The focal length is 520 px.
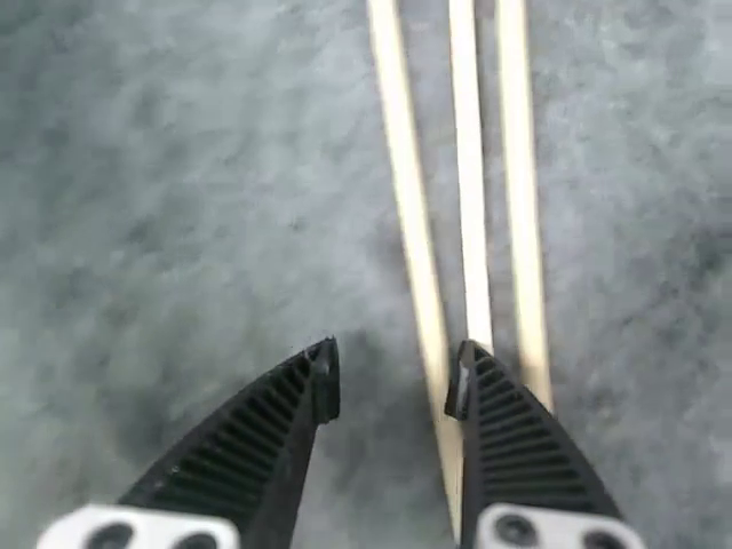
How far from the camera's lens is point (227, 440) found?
0.305 feet

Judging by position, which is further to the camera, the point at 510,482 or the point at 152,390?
the point at 152,390

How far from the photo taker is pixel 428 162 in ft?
0.434

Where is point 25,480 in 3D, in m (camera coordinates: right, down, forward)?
(-0.088, 0.056, 0.137)

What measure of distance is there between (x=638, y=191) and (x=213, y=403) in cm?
12.1

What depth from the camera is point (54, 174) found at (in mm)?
136

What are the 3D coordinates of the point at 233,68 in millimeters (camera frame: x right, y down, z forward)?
(-32, -51, 134)

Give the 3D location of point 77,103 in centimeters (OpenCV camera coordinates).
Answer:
(-7.3, -4.3, 13.5)

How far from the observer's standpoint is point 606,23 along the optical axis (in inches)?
5.14

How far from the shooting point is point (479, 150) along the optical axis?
0.425 feet

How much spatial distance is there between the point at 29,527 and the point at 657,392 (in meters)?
0.167

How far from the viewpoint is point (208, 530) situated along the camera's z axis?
0.236 feet

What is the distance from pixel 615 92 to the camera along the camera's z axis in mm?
131

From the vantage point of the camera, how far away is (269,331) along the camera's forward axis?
13.4cm

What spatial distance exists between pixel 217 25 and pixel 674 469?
0.530 feet

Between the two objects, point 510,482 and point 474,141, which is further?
point 474,141

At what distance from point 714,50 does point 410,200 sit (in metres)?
0.085

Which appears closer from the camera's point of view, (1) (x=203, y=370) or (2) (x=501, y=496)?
(2) (x=501, y=496)

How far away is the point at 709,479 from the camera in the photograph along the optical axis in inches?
5.16

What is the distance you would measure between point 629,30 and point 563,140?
3.2 centimetres

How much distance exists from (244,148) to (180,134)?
1.7 centimetres
